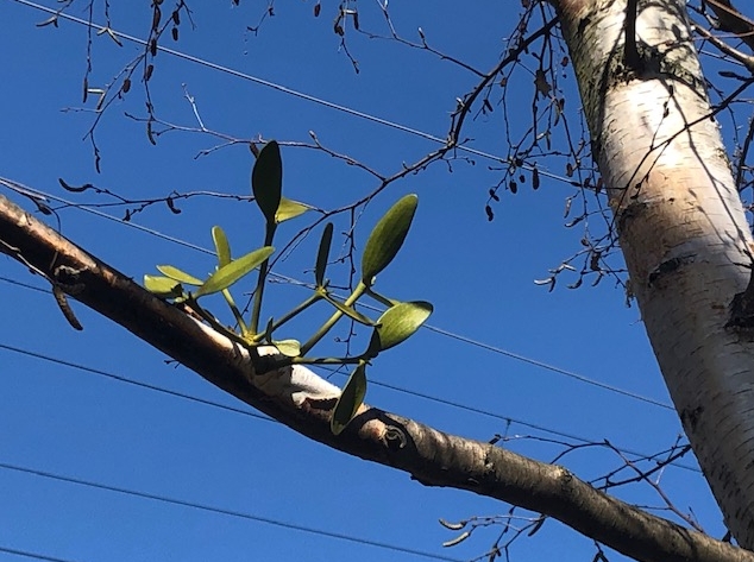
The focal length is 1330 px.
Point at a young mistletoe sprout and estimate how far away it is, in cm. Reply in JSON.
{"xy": [258, 261], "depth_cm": 57.1}
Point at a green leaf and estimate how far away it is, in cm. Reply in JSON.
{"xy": [388, 238], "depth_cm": 59.7}
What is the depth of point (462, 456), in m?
0.61
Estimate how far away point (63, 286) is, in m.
0.52
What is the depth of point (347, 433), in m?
0.58
